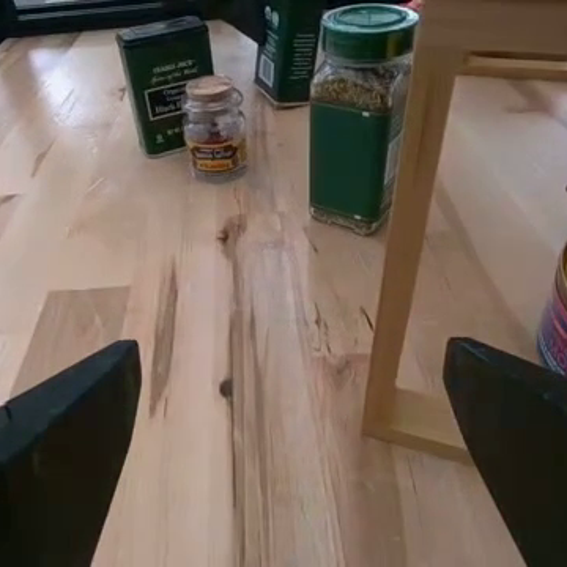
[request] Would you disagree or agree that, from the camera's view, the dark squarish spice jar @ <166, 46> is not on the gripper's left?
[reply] disagree
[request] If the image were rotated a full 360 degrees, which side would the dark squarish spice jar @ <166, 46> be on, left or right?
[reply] left
